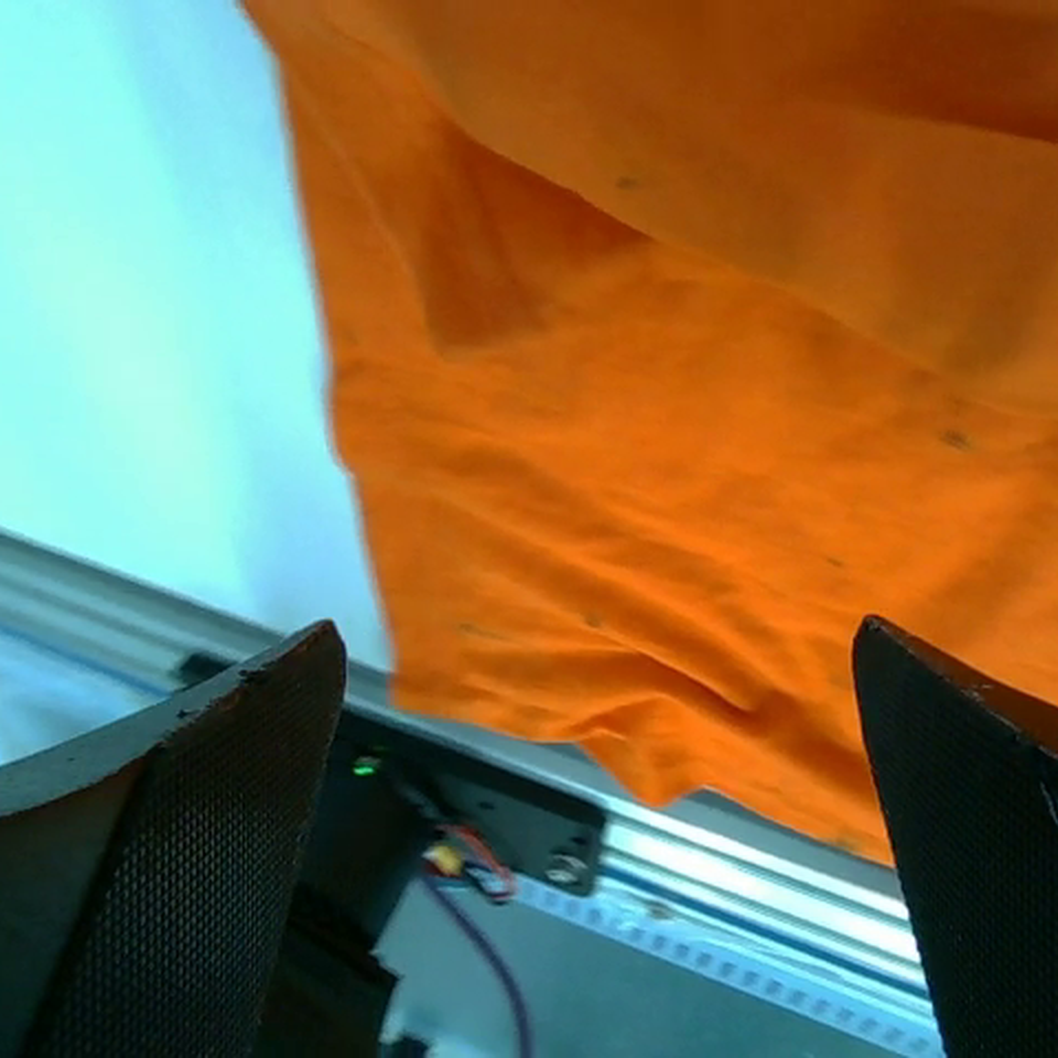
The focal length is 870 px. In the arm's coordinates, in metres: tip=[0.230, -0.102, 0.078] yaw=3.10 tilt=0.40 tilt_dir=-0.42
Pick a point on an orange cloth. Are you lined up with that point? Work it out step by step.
Orange cloth: pixel (761, 325)
Where the gripper would land: (700, 412)
Offset right in the picture ≈ 0.012 m
Offset up in the picture ≈ 0.025 m
Picture right, in the arm's axes = (cos(yaw), sin(yaw)) = (cos(3.10), sin(3.10)) = (-0.999, 0.042)
Picture up, in the arm's axes = (-sin(yaw), cos(yaw)) = (-0.042, -0.999)
Move = offset right × picture right + offset up × picture up = 0.012 × (-0.999, 0.042) + 0.025 × (-0.042, -0.999) = (-0.013, -0.024) m
New position = tip + move = (0.230, -0.102) + (-0.013, -0.024) = (0.217, -0.126) m
Length of the move = √((-0.013)² + (-0.024)²) = 0.027 m
Lined up (within 0.02 m)? 0.027 ≥ 0.02, so no
